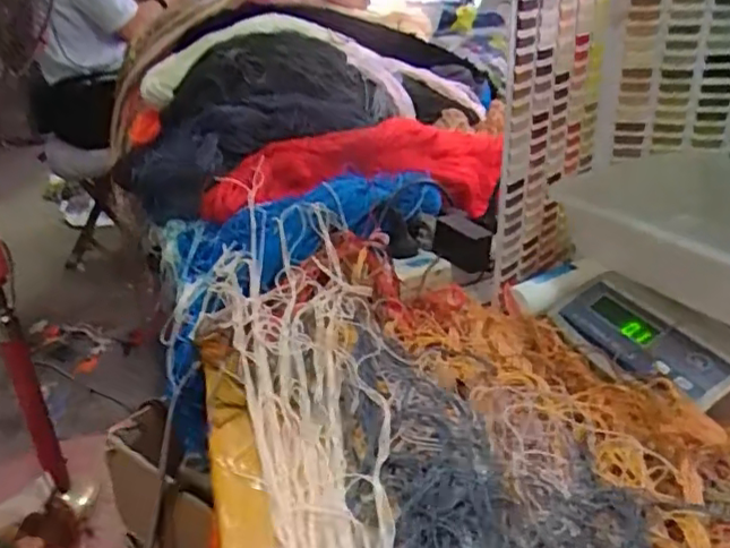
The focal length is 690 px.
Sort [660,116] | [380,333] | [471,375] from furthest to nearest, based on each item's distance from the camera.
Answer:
[660,116] → [380,333] → [471,375]

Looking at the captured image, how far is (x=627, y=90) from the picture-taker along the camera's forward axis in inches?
28.92

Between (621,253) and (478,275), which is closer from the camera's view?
(621,253)

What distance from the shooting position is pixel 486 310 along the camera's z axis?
705 millimetres

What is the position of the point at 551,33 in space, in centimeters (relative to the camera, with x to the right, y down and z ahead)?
(16.9, -21.8, 62.3)

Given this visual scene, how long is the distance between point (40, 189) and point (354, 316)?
234.6cm

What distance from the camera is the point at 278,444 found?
0.555 metres

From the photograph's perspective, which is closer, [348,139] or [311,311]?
[311,311]

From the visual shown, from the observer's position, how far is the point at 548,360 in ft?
2.075

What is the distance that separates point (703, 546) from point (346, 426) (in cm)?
27.6

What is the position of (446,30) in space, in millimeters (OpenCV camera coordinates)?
(250, -747, 2104)

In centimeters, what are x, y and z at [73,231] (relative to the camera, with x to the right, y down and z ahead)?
(-103.0, -15.0, 242.4)

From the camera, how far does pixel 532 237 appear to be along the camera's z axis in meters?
0.738

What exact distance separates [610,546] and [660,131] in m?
0.506

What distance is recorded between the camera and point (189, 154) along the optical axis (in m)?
0.893

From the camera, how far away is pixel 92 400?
1.564 metres

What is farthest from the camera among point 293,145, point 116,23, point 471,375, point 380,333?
point 116,23

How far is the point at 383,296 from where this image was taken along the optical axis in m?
0.688

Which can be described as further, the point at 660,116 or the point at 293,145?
the point at 293,145

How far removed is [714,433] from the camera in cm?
48.6

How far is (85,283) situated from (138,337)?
0.366 meters

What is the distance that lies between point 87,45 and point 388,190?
1.284m

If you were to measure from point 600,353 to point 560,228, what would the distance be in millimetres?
205
